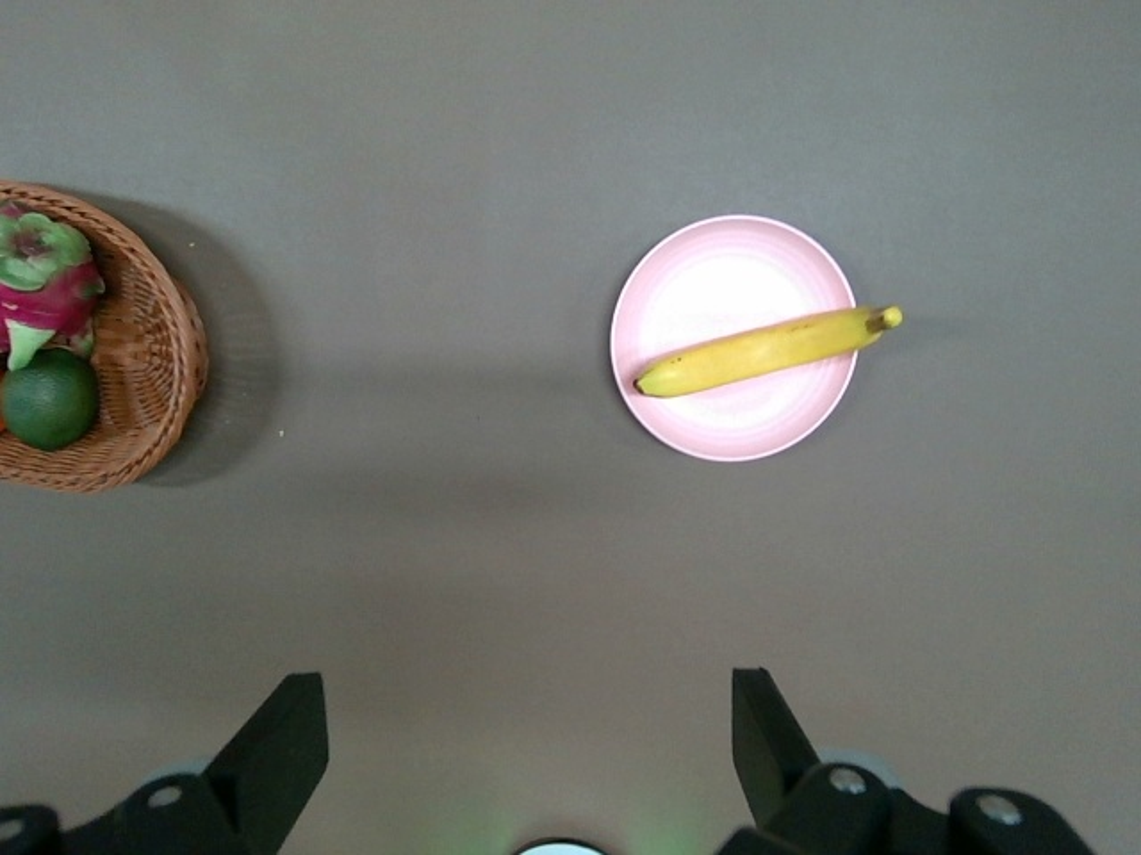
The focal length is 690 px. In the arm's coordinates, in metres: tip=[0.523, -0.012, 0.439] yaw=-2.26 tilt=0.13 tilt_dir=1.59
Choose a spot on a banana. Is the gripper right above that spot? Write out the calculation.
Banana: pixel (746, 355)
Going straight down, the gripper lands at: (607, 396)
Gap right in the picture ~ 0.110 m
Gap up in the picture ~ 0.039 m
Picture right, in the arm's axes = (cos(yaw), sin(yaw)) = (cos(-2.26), sin(-2.26)) = (-0.636, -0.772)
Picture up, in the arm's axes = (-sin(yaw), cos(yaw)) = (0.772, -0.636)
Move = gap right * picture right + gap up * picture up = 0.110 * (-0.636, -0.772) + 0.039 * (0.772, -0.636) = (-0.040, -0.110) m
Target = tip + move = (0.523, -0.012) + (-0.040, -0.110) = (0.483, -0.122) m
Distance to move = sqrt((-0.040)**2 + (-0.110)**2) = 0.117 m
Lined up (within 0.02 m)? 0.117 >= 0.02, so no
